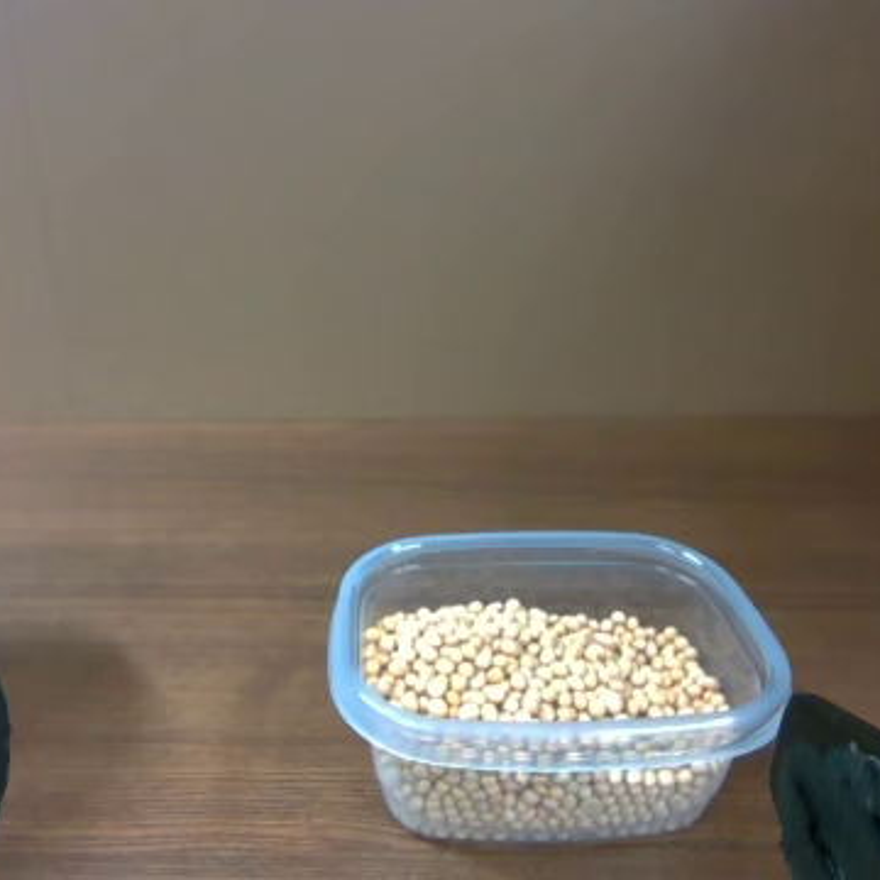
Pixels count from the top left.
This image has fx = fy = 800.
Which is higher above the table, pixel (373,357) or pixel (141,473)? pixel (373,357)
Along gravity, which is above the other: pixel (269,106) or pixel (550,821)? pixel (269,106)
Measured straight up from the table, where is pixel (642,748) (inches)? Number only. 2.7
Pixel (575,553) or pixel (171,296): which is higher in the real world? pixel (171,296)
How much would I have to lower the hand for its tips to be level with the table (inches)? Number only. 7.4
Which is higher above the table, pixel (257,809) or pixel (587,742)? pixel (587,742)
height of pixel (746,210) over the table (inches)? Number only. 6.5
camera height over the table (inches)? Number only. 10.2
